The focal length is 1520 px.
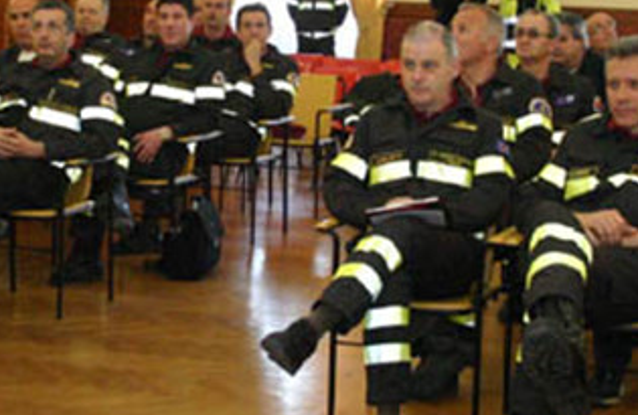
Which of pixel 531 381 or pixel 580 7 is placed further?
pixel 580 7

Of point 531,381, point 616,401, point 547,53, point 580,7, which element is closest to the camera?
point 531,381

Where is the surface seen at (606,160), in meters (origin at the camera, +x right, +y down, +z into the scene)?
(0.93, -0.15, 4.97)

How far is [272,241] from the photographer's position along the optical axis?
27.5ft

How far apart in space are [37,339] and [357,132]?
1.76 metres

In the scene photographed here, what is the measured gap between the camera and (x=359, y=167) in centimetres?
500

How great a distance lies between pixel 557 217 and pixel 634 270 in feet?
0.92

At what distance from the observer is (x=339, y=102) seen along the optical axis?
10045mm

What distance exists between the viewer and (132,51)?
8.83m

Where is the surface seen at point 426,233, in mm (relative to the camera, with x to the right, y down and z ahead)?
(328, 79, 4687)

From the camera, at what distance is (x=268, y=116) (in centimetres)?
830

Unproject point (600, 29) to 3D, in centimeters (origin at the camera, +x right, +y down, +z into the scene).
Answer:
(154, -98, 835)

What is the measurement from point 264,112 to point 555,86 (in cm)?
219

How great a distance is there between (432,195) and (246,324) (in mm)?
1694

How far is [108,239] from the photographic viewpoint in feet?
22.2

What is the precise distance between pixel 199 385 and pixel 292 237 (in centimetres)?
315

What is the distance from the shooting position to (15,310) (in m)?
6.49

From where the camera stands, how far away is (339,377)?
5.64 meters

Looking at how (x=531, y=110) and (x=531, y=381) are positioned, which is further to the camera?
(x=531, y=110)

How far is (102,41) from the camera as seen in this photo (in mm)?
8668

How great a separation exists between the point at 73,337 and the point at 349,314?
1.92 metres

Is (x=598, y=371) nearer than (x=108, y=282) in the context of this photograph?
Yes

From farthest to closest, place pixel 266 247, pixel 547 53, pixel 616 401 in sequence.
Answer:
pixel 266 247 > pixel 547 53 > pixel 616 401
